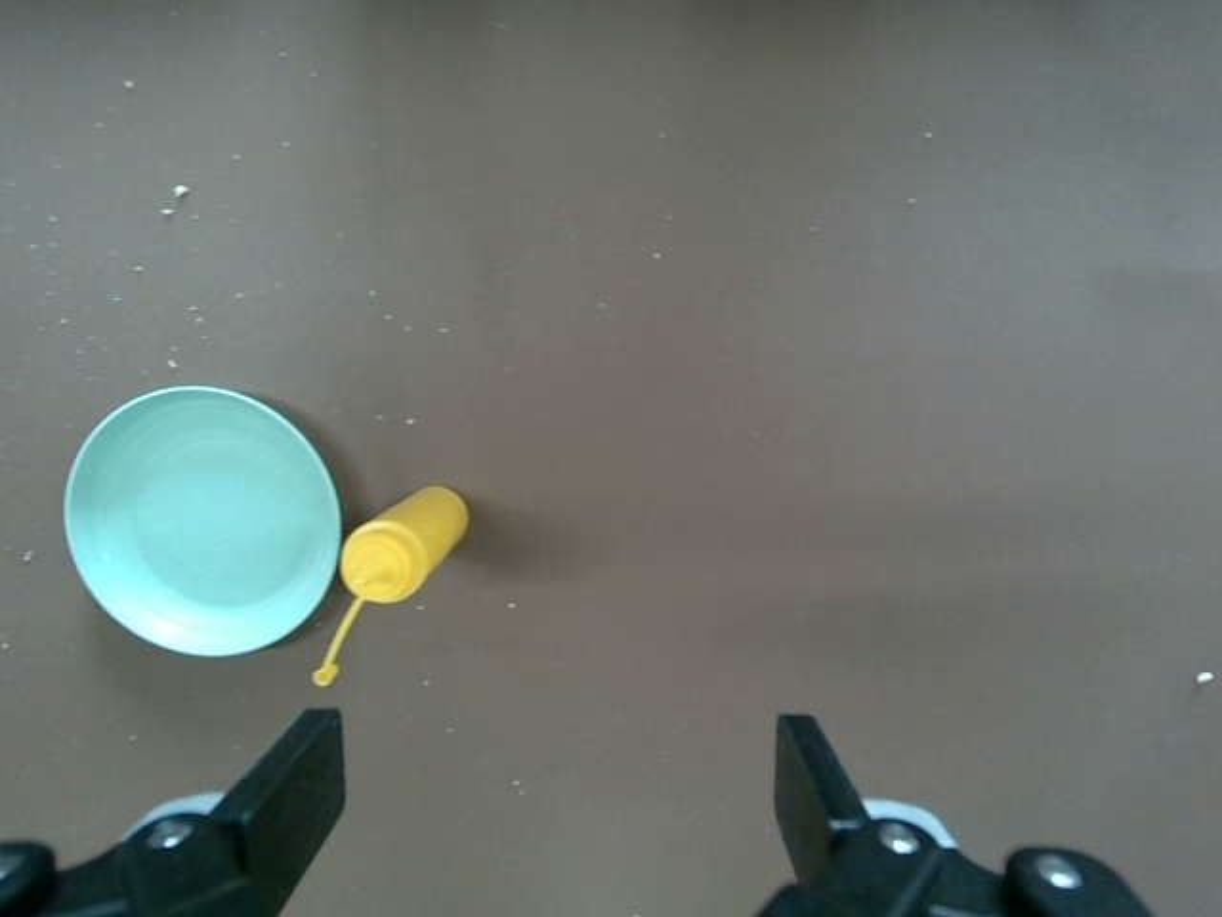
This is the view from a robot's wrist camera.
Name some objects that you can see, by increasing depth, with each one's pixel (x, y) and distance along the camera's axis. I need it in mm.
- yellow squeeze bottle: [390, 556], 412 mm
- turquoise plate: [201, 520], 549 mm

